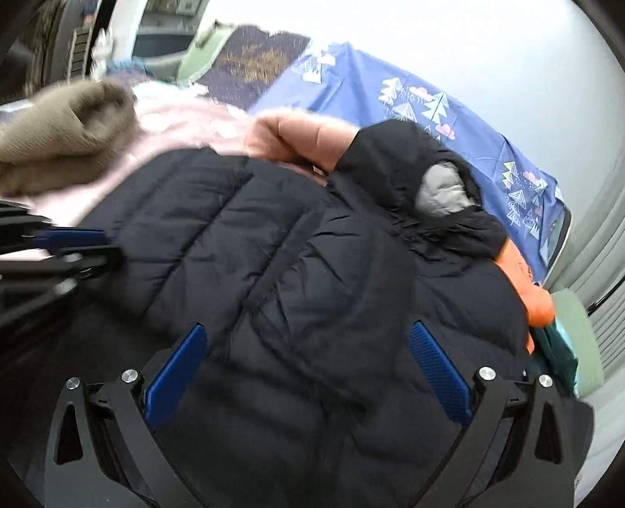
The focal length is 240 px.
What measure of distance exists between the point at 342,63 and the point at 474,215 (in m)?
0.913

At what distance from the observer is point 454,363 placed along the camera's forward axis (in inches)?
2.86

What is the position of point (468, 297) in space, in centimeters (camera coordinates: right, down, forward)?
(15.7, 4.4, 20.7)

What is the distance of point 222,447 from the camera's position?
0.299 feet

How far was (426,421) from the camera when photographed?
14.1cm

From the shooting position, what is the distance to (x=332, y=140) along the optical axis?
0.873ft

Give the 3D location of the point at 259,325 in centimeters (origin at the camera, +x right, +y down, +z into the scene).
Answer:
(-3.3, 4.5, 14.7)

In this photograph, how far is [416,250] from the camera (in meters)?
0.236

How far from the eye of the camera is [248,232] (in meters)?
0.202

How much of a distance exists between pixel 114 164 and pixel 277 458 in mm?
429

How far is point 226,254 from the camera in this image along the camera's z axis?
0.600ft

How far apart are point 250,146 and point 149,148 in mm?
247

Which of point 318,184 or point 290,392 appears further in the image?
point 318,184

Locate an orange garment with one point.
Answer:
[524, 284]

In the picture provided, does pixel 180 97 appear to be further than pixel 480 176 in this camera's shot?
No

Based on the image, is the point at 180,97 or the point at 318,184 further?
the point at 180,97

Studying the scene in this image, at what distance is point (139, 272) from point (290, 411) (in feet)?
0.446

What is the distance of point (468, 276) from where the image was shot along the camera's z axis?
0.715 feet
